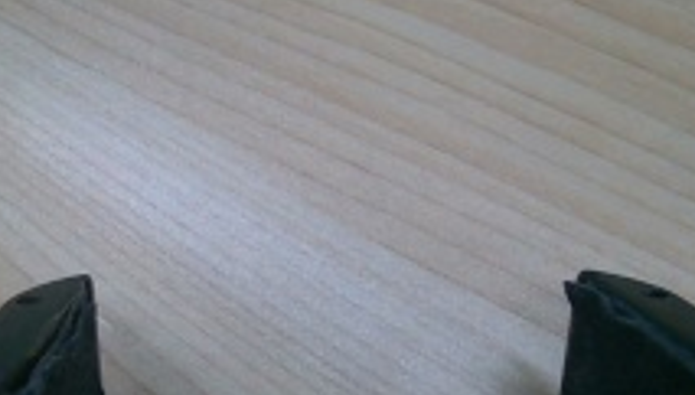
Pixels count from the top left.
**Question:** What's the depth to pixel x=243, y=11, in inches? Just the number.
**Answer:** 6.2

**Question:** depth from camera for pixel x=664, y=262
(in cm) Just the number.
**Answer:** 12.9

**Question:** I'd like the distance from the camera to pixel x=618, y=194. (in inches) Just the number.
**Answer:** 5.4

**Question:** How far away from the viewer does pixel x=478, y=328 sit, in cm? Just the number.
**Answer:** 12.0

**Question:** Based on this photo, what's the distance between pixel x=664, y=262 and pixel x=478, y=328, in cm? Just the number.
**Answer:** 3.6

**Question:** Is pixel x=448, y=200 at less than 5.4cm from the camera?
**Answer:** nope

